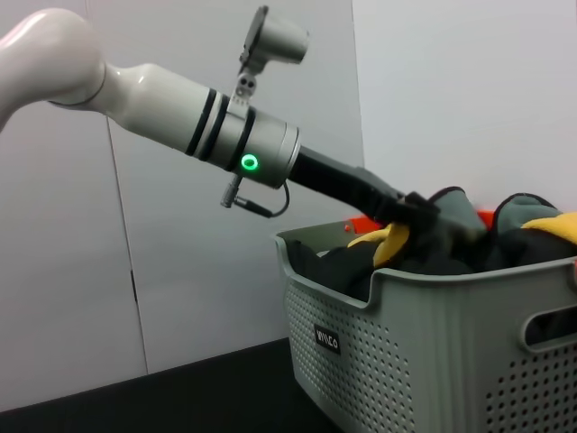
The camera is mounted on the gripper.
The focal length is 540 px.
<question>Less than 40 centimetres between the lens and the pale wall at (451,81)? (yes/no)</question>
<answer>No</answer>
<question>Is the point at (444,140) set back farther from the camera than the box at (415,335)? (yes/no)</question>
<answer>Yes</answer>
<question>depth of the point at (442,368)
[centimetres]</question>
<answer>Around 39.4 centimetres.</answer>
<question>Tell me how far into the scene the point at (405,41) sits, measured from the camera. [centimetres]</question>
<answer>I'd say 77.6 centimetres.</answer>
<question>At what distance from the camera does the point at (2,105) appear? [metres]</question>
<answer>About 0.352 metres.</answer>
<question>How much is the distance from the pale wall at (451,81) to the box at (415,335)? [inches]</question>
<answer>Close to 16.3 inches.</answer>
